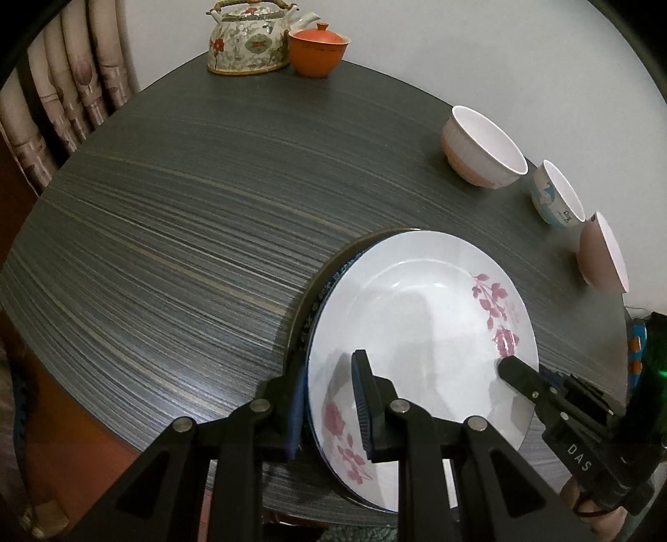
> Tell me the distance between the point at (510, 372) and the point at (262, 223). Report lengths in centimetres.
22.5
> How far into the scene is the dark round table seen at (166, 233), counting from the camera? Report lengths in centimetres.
16.3
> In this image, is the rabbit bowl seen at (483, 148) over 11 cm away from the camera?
Yes
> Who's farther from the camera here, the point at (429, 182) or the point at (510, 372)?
point at (429, 182)
